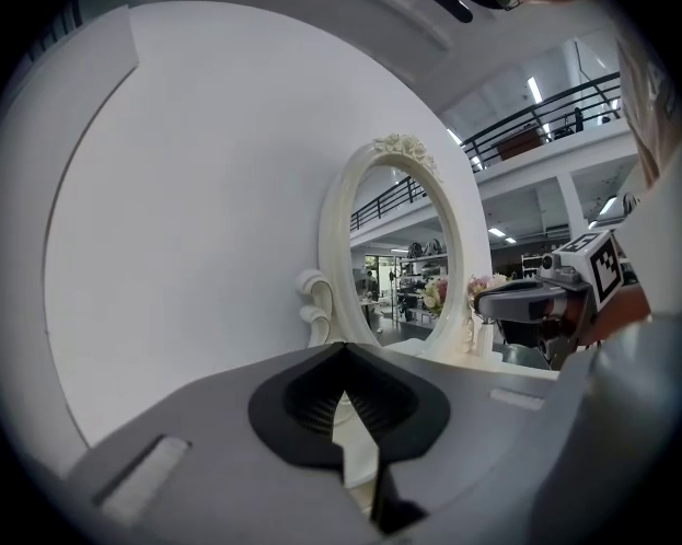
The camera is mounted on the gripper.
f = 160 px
camera range to the surface at (480, 187) - 210 cm.
the surface at (276, 215) camera distance - 28 cm.
distance between the surface at (395, 364) and the surface at (210, 367) - 31 cm.
